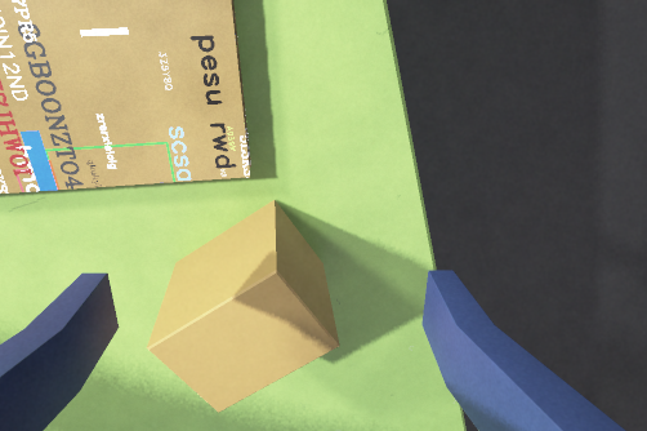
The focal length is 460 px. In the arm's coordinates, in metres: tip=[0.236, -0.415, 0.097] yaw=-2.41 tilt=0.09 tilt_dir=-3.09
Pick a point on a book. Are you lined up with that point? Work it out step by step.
Book: pixel (68, 94)
Spot straight below the gripper: (269, 168)
Gap right in the image ~ -0.080 m
Gap up in the image ~ 0.040 m
Image right, in the arm's axes = (cos(yaw), sin(yaw)) = (cos(-2.41), sin(-2.41)) = (-0.744, -0.668)
Image up, in the arm's axes = (-sin(yaw), cos(yaw)) = (0.668, -0.744)
Move = gap right * image right + gap up * image up = -0.080 * (-0.744, -0.668) + 0.040 * (0.668, -0.744) = (0.086, 0.024) m
New position = tip + move = (0.236, -0.415) + (0.086, 0.024) = (0.322, -0.391) m
Length of the move = sqrt(0.086**2 + 0.024**2) = 0.089 m
Lined up (within 0.02 m)? 0.089 >= 0.02, so no
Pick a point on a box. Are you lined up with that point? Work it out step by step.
Box: pixel (245, 310)
Spot straight below the gripper: (269, 168)
Gap right in the image ~ -0.010 m
Gap up in the image ~ -0.034 m
Image right, in the arm's axes = (cos(yaw), sin(yaw)) = (cos(-2.41), sin(-2.41)) = (-0.744, -0.668)
Image up, in the arm's axes = (-sin(yaw), cos(yaw)) = (0.668, -0.744)
Move = gap right * image right + gap up * image up = -0.010 * (-0.744, -0.668) + (-0.034) * (0.668, -0.744) = (-0.015, 0.032) m
New position = tip + move = (0.236, -0.415) + (-0.015, 0.032) = (0.221, -0.383) m
Length of the move = sqrt((-0.015)**2 + 0.032**2) = 0.035 m
Lined up (within 0.02 m)? 0.035 >= 0.02, so no
